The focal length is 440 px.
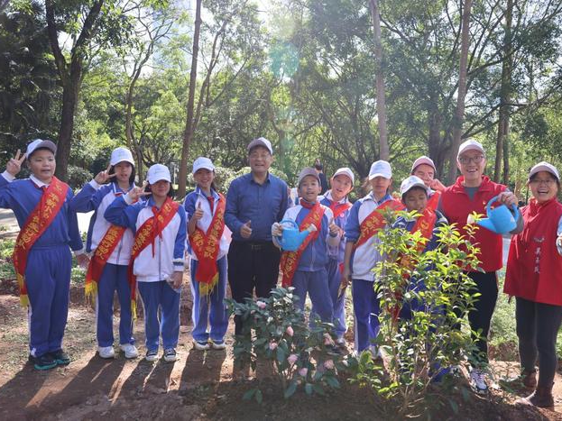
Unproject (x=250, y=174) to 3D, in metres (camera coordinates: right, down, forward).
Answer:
(-0.27, -0.32, 3.96)

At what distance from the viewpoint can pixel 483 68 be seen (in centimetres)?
1572

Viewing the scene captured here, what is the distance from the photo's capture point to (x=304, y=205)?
156 inches

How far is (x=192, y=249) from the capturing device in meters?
4.14

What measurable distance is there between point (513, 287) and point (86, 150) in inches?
1090

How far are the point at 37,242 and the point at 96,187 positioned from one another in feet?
2.11

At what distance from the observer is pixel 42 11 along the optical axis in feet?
51.3

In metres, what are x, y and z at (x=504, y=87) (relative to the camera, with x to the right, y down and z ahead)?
(7.58, -4.16, 14.77)

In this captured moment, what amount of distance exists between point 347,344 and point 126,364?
2.15 metres

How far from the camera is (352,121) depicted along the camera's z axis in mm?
22243

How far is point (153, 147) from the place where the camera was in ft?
127

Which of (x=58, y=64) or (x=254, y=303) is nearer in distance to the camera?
(x=254, y=303)

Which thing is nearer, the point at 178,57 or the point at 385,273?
the point at 385,273

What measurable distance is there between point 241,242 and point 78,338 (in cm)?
203

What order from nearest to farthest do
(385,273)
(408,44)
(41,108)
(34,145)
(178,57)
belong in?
(385,273), (34,145), (408,44), (41,108), (178,57)

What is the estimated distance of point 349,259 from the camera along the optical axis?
3816mm

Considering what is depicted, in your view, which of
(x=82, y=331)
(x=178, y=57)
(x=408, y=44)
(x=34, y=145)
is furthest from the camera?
(x=178, y=57)

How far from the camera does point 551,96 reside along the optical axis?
15.2 metres

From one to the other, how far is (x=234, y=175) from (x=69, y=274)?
12.4m

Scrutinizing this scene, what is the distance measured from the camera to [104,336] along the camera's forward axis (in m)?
3.97

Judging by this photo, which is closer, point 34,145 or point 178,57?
point 34,145

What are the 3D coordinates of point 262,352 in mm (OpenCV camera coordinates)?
(-113, 897, 2785)

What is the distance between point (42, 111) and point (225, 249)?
2154 cm
